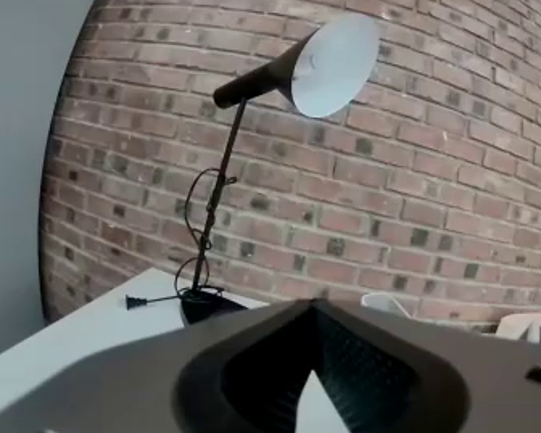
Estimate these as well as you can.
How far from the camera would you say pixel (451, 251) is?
0.489 metres
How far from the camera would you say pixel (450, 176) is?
0.460 metres
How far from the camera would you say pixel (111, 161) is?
0.560 metres
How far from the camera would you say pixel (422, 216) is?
0.485 metres
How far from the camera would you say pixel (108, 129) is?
0.549 metres
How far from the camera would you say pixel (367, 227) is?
0.507 metres
